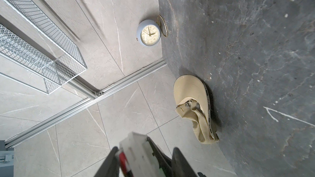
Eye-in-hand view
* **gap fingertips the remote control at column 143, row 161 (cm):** 2.7
